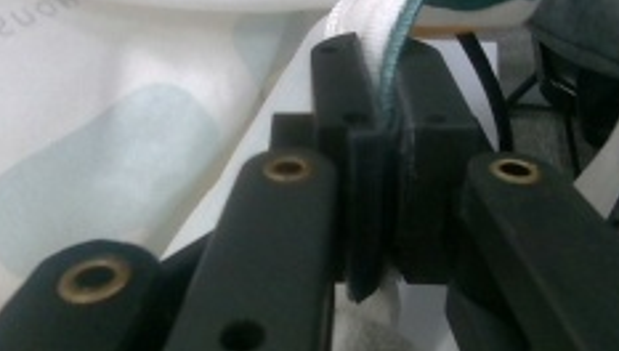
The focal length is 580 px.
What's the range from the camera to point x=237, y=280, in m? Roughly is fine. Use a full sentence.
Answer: The camera sees point x=237, y=280 at a depth of 0.06m.
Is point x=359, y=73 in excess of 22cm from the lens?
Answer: No
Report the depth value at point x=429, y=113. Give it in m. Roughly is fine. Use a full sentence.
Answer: Point x=429, y=113 has a depth from the camera of 0.09m.
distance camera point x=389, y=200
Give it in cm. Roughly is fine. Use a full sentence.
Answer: Relative to the camera, point x=389, y=200 sits at a depth of 9cm.
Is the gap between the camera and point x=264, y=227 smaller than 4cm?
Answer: No
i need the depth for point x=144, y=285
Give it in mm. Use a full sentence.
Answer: Looking through the camera, point x=144, y=285 is about 64mm away.
